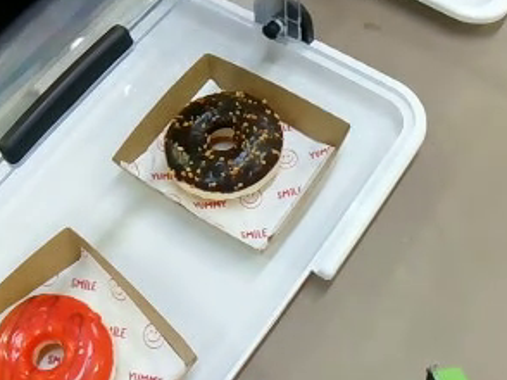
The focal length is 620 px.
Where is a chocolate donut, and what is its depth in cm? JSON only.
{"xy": [211, 170], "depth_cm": 47.3}
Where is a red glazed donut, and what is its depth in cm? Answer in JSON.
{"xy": [45, 320], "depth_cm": 42.1}
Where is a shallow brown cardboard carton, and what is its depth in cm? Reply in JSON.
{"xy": [61, 251], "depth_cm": 45.5}
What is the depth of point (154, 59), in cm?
55.9
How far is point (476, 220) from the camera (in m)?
0.477
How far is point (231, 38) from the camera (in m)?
0.563
